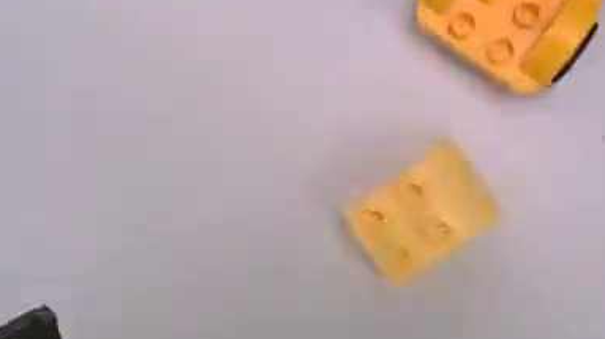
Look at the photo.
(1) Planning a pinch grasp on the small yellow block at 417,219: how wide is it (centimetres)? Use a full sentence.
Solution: For the small yellow block at 417,219, the width is 3.1 centimetres.
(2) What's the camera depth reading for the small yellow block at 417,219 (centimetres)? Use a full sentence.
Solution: The depth of the small yellow block at 417,219 is 20.8 centimetres.
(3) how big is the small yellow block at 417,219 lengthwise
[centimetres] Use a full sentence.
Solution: In the real world, the longest dimension of the small yellow block at 417,219 is about 4.6 centimetres.
